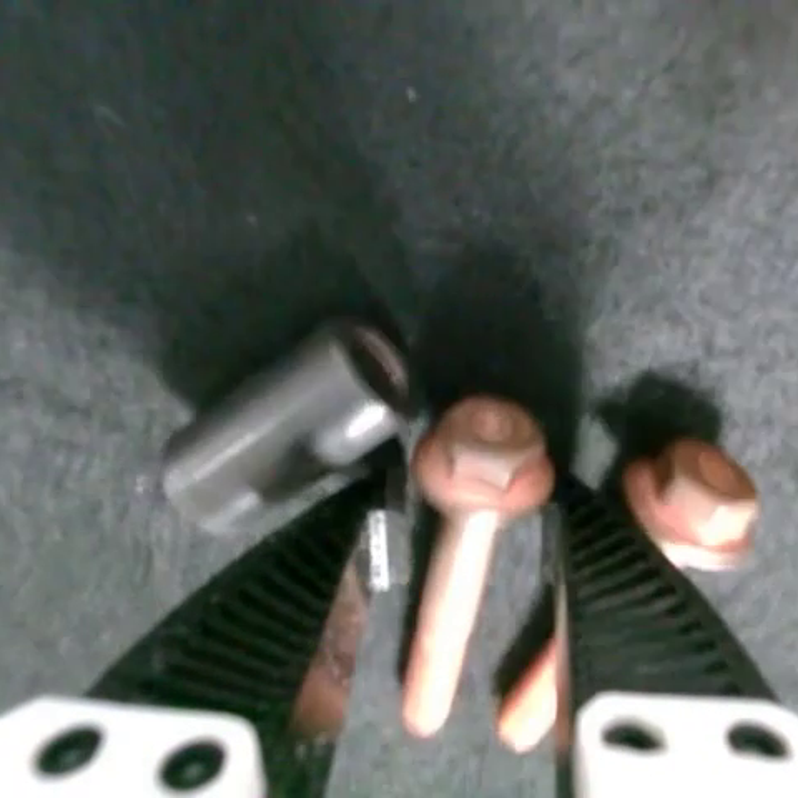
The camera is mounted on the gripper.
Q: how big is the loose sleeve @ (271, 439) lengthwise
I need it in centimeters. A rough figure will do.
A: 4 centimetres
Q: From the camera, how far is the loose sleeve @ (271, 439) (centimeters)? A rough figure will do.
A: 11 centimetres
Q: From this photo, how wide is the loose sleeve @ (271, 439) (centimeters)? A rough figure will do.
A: 2 centimetres
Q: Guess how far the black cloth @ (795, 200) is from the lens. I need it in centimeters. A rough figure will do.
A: 10 centimetres
